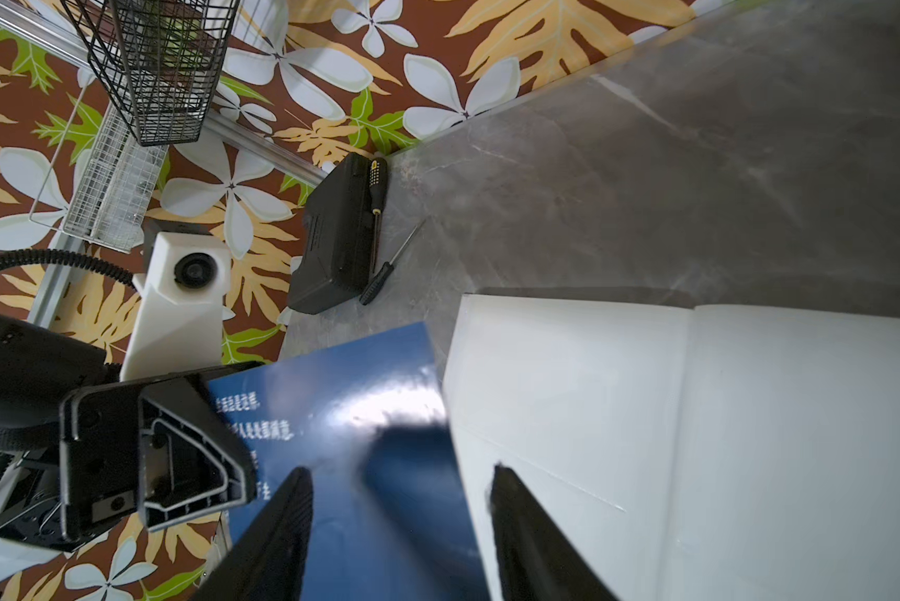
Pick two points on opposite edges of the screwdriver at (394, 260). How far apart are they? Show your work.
True size ≈ 14.8 cm
Edges: (362, 304), (424, 219)
Size in pixels = √((424 − 362)² + (304 − 219)²) = 105 px
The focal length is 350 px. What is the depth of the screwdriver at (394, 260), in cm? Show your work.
Distance from the camera = focal length × true size ÷ size in pixels = 350 × 14.8 ÷ 105 = 49.3 cm
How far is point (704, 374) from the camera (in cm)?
19.2
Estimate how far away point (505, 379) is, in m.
0.298
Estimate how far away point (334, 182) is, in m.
0.615
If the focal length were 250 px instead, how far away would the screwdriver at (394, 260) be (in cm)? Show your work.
Distance from the camera = focal length × true size ÷ size in pixels = 250 × 14.8 ÷ 105 = 35.2 cm
